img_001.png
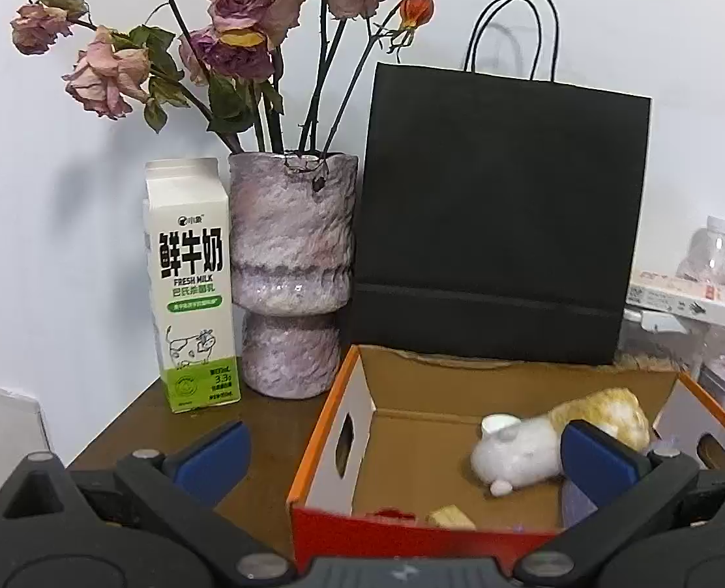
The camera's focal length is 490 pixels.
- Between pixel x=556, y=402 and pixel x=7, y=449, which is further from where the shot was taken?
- Looks like pixel x=7, y=449.
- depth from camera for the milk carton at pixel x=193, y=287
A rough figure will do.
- Its depth is about 0.41m.
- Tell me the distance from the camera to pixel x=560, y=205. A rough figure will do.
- That's 0.39m.
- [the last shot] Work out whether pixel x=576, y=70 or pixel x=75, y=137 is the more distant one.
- Pixel x=75, y=137 is deeper.
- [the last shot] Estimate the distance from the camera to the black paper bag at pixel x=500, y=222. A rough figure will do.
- Its depth is about 0.40m.
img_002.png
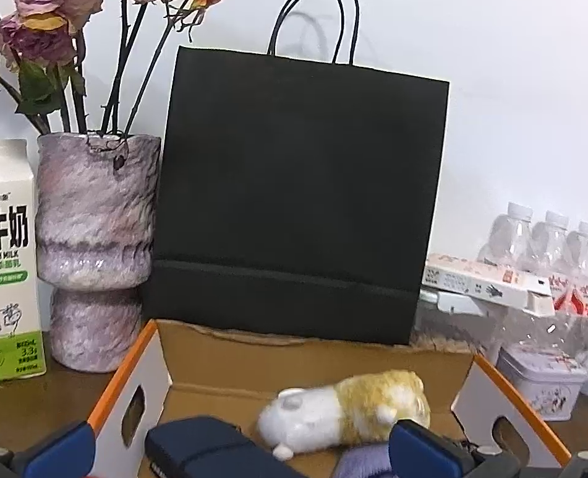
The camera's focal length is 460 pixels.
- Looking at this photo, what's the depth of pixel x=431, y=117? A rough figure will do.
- It's 0.39m away.
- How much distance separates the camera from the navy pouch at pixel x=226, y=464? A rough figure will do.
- Its depth is about 0.26m.
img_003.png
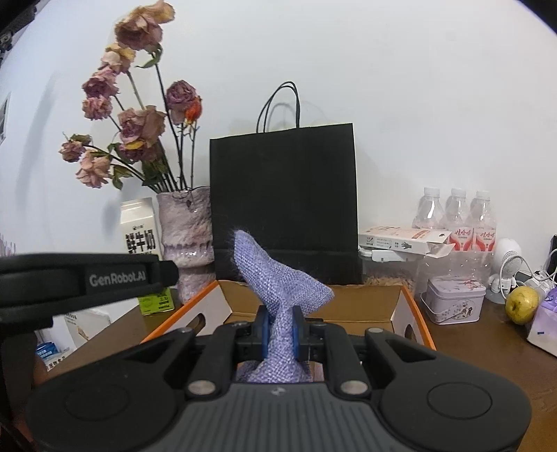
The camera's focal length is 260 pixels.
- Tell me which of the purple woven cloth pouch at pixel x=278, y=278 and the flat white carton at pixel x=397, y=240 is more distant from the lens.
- That's the flat white carton.
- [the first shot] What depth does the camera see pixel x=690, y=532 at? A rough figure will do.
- 0.06m, roughly.
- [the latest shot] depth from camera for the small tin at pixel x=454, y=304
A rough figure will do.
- It's roughly 0.35m from the lens.
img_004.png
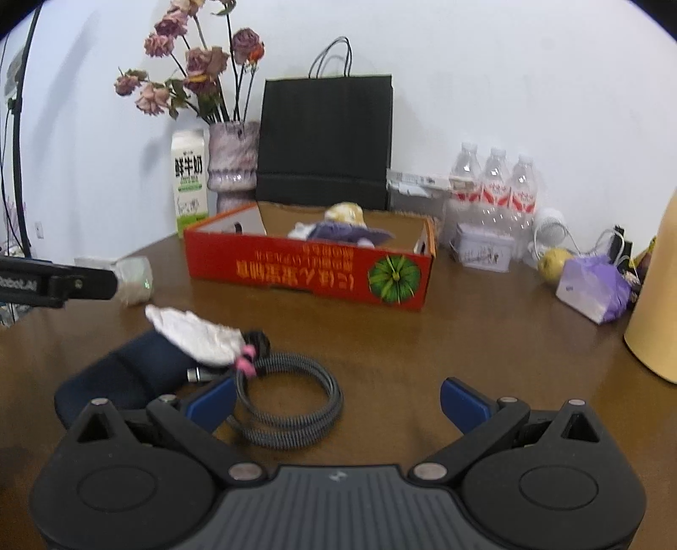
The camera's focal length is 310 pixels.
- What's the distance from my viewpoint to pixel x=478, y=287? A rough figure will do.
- Close to 0.43m.
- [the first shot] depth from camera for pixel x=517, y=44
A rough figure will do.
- Its depth is about 0.46m.
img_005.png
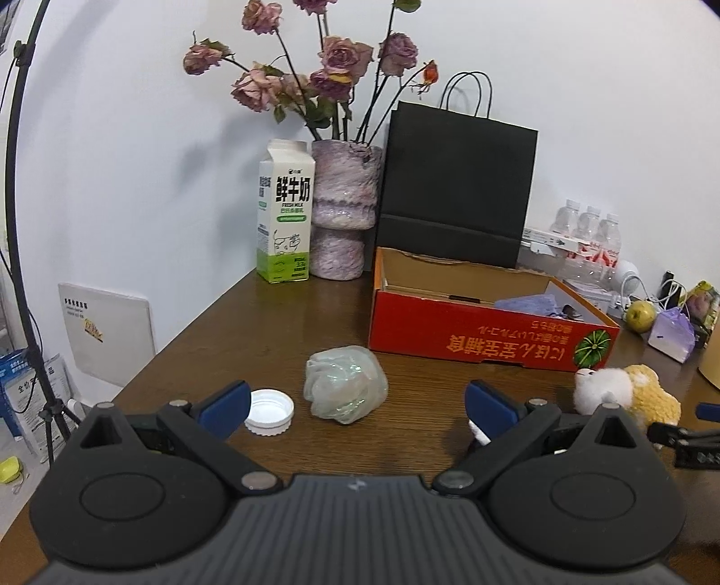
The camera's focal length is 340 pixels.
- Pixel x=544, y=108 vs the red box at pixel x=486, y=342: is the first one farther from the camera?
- Yes
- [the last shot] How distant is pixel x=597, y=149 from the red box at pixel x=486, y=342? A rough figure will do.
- I get 0.58m.
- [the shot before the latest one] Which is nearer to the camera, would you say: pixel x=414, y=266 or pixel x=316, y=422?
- Pixel x=316, y=422, I think.
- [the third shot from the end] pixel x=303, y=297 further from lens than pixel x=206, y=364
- Yes
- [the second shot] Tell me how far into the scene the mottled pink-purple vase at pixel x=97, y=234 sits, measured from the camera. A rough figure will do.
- 0.38m from the camera.
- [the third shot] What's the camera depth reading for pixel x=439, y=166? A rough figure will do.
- Somewhere near 0.42m.
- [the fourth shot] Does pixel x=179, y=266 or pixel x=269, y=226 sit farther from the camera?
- The farther one is pixel x=269, y=226.
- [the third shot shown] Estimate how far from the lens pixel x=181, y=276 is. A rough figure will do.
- Looks like 0.49m.
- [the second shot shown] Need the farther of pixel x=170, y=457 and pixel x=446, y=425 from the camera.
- Pixel x=446, y=425 is deeper.
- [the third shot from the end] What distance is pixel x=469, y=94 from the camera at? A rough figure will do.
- That's 0.35m.
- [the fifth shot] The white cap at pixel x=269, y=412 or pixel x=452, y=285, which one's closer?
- Looks like the white cap at pixel x=269, y=412.
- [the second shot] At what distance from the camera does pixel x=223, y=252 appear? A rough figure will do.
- It's 0.41m away.
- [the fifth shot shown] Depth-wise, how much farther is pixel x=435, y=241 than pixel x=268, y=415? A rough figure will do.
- Around 0.32m, I think.
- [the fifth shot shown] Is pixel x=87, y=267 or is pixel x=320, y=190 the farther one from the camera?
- Pixel x=87, y=267 is the farther one.
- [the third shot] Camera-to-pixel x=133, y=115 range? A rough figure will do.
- I'd say 0.31m.
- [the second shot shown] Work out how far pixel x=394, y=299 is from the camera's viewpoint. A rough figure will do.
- 0.42m.
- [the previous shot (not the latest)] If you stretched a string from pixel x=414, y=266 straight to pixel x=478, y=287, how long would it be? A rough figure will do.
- It's about 0.16m.
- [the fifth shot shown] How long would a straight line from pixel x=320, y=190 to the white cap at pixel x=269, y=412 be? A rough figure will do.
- Roughly 0.39m in a straight line.
